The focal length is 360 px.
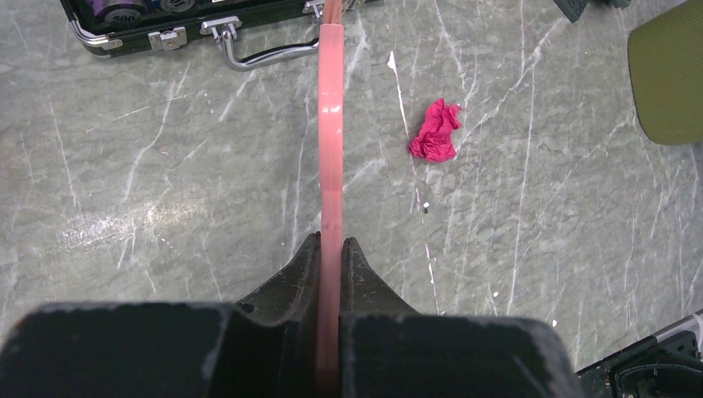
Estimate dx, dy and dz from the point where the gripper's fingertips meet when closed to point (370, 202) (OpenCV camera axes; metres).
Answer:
(0.027, -0.016, 0.227)

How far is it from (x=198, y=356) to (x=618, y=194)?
65.0cm

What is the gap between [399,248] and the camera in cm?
38.5

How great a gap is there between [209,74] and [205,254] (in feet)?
0.534

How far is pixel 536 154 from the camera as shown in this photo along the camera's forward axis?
0.472m

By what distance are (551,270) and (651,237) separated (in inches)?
8.87

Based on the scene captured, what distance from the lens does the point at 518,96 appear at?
0.467m

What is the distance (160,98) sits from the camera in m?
0.308

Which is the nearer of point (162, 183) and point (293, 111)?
point (162, 183)

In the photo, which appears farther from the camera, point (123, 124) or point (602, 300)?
point (602, 300)

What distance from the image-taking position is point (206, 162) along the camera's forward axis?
0.318 m

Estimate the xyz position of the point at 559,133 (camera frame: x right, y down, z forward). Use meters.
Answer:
(0.289, -0.093, 0.492)

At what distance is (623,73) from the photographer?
55.7cm

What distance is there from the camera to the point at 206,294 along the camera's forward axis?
1.018 ft

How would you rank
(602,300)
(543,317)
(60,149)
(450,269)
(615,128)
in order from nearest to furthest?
(60,149)
(450,269)
(543,317)
(602,300)
(615,128)

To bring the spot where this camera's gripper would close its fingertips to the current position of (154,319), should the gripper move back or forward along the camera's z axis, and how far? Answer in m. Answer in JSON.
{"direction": "back", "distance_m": 0.115}

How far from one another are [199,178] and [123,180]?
0.193 ft

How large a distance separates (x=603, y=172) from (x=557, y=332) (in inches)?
9.53

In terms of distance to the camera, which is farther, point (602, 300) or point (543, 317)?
point (602, 300)

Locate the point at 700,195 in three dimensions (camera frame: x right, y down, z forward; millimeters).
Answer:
(604, -10, 612)

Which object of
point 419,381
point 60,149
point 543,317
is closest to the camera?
point 419,381

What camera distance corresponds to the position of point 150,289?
0.966ft

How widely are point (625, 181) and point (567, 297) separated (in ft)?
0.703

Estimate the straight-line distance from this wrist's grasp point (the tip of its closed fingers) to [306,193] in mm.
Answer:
206

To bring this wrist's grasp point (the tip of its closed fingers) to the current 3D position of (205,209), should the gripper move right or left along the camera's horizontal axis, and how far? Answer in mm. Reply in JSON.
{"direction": "left", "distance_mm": 122}

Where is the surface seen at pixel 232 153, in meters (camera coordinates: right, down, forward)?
(-0.108, -0.043, 0.328)

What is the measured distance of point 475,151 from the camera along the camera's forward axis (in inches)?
17.07
